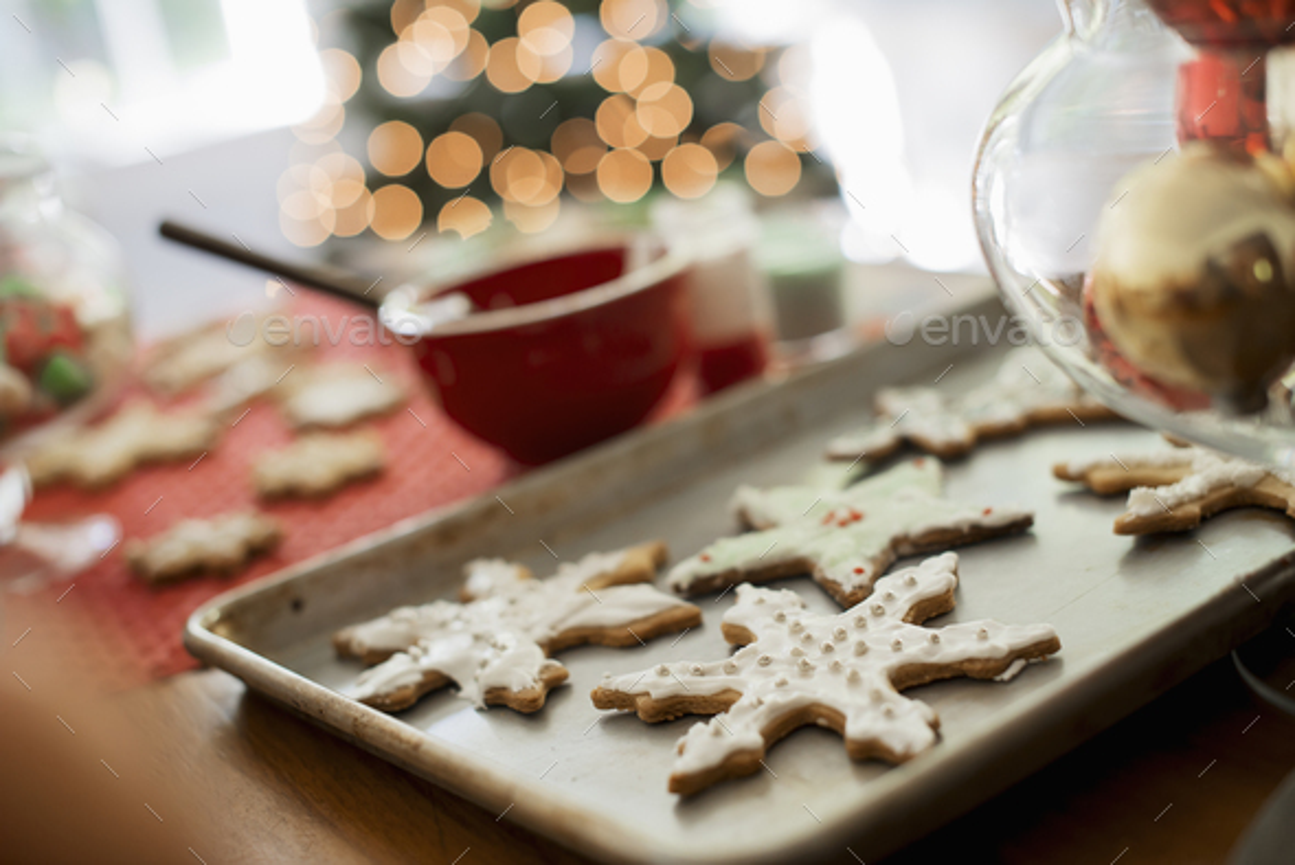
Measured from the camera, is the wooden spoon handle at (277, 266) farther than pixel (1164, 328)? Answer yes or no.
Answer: yes
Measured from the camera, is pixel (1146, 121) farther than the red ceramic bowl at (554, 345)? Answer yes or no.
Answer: no
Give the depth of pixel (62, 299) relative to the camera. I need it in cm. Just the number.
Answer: 58.9
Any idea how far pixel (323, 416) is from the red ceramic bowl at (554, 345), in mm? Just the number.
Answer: 170
